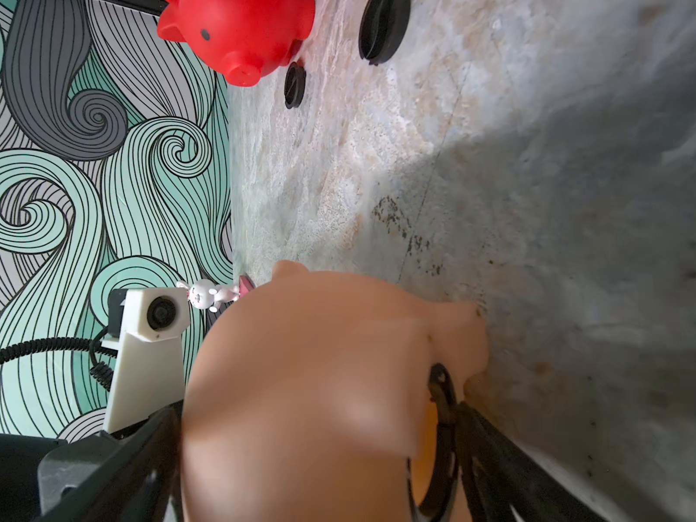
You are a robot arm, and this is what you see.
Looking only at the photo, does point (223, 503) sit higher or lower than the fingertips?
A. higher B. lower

B. lower

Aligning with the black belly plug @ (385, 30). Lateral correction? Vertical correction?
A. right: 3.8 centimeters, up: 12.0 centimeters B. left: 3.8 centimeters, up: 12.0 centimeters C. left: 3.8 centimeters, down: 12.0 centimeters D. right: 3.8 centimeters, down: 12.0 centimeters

A. right: 3.8 centimeters, up: 12.0 centimeters

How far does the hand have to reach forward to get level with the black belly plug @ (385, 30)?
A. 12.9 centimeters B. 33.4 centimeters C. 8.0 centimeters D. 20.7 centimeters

A. 12.9 centimeters

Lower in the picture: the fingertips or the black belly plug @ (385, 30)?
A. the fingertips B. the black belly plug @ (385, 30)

A. the fingertips

